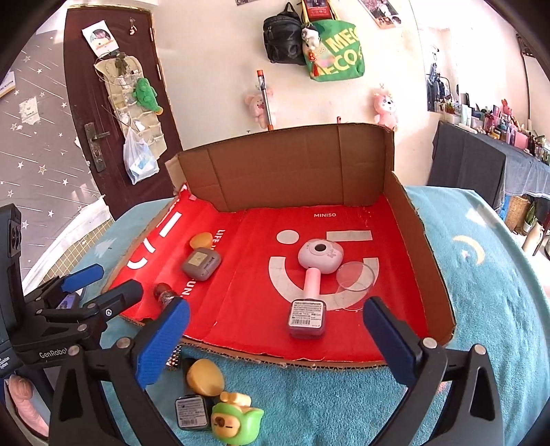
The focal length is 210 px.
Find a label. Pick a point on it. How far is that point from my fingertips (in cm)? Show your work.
Where the fingertips would meet: pixel (277, 296), depth ~ 12.9 cm
Label: pixel (306, 313), depth ~ 18.3 cm
Ahead = object depth - fingertip depth = 18.3 - 12.9 = 5.4 cm
Right of the fingertips ~ 2.7 cm
Down from the fingertips ~ 3.2 cm
Total distance = sqrt(ahead**2 + right**2 + down**2) = sqrt(5.4**2 + 2.7**2 + 3.2**2) = 6.8 cm
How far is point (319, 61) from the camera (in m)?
0.788
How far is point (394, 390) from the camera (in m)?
0.123
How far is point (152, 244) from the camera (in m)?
0.291
